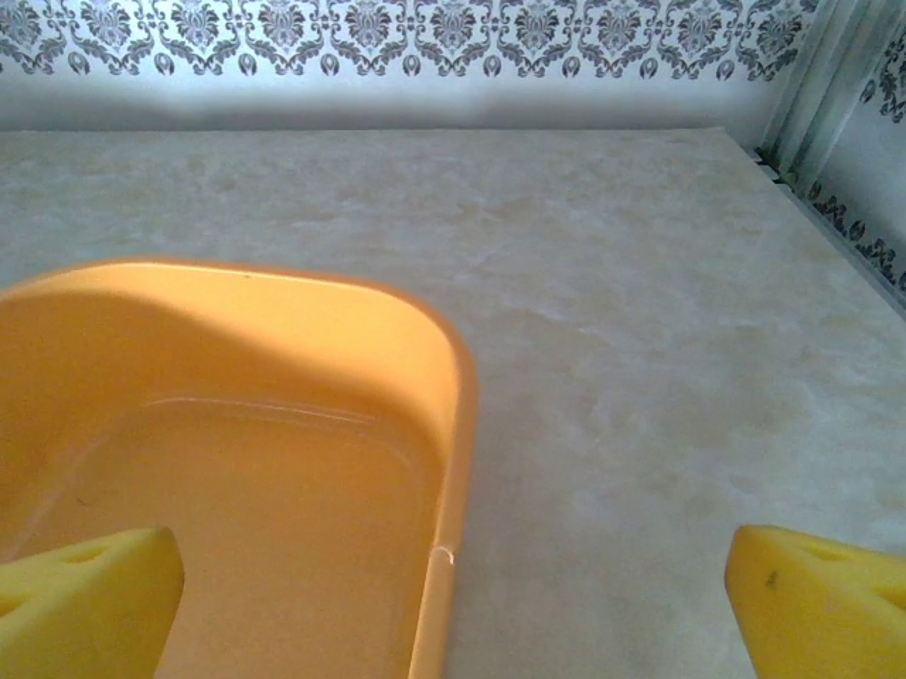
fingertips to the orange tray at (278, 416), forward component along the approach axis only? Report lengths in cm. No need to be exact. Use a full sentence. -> The remaining forward travel before the fingers are even with the orange tray is 12 centimeters.
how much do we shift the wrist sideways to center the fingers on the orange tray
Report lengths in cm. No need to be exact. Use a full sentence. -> The TCP must translate sideways to align with the orange tray, by 7 centimeters to the left.
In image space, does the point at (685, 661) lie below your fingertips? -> Yes.
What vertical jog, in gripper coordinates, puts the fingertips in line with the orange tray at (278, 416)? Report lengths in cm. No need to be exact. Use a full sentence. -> The TCP, moving up or down in the gripper's frame to center on the orange tray at (278, 416), needs to go 5 centimeters down.
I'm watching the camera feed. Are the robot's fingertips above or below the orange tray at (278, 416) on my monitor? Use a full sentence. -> The robot's fingertips appear below the orange tray at (278, 416) in the 2D image.
